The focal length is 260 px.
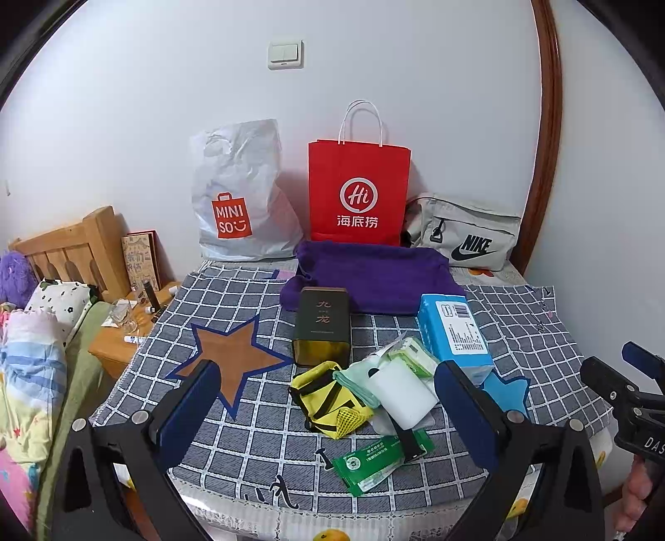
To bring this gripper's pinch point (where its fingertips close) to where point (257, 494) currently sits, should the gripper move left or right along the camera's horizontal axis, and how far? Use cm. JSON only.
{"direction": "left", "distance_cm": 7.7}

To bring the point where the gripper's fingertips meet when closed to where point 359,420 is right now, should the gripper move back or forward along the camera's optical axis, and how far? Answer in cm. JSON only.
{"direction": "forward", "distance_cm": 14.1}

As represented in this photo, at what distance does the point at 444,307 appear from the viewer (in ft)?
1.295

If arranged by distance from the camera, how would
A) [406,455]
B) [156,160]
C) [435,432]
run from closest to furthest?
[406,455], [435,432], [156,160]

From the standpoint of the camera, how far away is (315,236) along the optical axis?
2.050 feet

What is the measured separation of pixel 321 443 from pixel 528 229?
34.71 inches

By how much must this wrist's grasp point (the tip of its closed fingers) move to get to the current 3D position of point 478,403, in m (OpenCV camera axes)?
(0.053, 0.005, -0.059)

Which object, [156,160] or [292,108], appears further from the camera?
[156,160]

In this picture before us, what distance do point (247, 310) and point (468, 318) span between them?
39.3 centimetres

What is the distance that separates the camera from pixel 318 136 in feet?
1.882

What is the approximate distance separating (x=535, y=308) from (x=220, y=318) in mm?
721

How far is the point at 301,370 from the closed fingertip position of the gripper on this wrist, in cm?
25.0

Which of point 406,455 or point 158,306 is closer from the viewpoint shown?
point 406,455

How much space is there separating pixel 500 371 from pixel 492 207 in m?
0.464

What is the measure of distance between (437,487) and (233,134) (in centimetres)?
63.7

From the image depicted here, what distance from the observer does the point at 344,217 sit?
0.585 m

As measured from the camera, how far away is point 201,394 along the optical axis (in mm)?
86

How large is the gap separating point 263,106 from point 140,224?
0.583m

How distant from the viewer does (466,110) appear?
498 mm

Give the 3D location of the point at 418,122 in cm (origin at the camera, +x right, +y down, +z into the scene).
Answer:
(23.8, -43.8, 54.0)

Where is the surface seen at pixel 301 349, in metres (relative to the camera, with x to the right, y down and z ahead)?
(-0.037, 0.083, 0.346)

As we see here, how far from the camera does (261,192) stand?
0.474 meters

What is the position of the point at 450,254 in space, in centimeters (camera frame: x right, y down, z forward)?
(31.2, -8.9, 59.8)

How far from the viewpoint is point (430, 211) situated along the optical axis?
22.85 inches

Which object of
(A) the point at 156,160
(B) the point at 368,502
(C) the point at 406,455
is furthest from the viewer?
(A) the point at 156,160

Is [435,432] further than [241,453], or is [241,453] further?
[435,432]

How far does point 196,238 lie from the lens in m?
0.744
